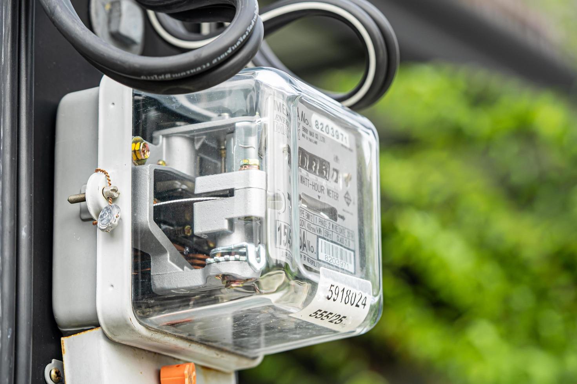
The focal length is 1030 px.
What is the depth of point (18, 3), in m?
0.465
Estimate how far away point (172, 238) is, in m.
0.481
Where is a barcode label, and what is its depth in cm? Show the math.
Pixel: (335, 255)
Endpoints: (318, 244), (354, 266)
Span in the image = sqrt((354 - 318)^2 + (266 - 244)^2) = 42 px
Real span: about 2.1 cm
Distance = focal length * real span / span in the image = 1030 * 2.1 / 42 = 51.5 cm
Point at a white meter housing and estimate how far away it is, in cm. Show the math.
Pixel: (219, 220)
Endpoints: (55, 209), (378, 229)
Span in the image = sqrt((378 - 55)^2 + (229 - 209)^2) = 324 px
Real span: about 15.2 cm
Distance = focal length * real span / span in the image = 1030 * 15.2 / 324 = 48.3 cm
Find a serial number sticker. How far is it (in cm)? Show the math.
Pixel: (338, 302)
Endpoints: (292, 316), (372, 287)
Span in the image = sqrt((372 - 292)^2 + (316 - 287)^2) = 85 px
Real span: about 4.1 cm
Distance = focal length * real span / span in the image = 1030 * 4.1 / 85 = 49.7 cm
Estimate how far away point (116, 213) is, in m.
0.465
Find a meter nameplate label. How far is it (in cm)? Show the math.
Pixel: (326, 192)
Endpoints: (319, 109), (334, 270)
Span in the image = sqrt((334 - 319)^2 + (270 - 109)^2) = 162 px
Real span: about 8.1 cm
Distance = focal length * real span / span in the image = 1030 * 8.1 / 162 = 51.5 cm
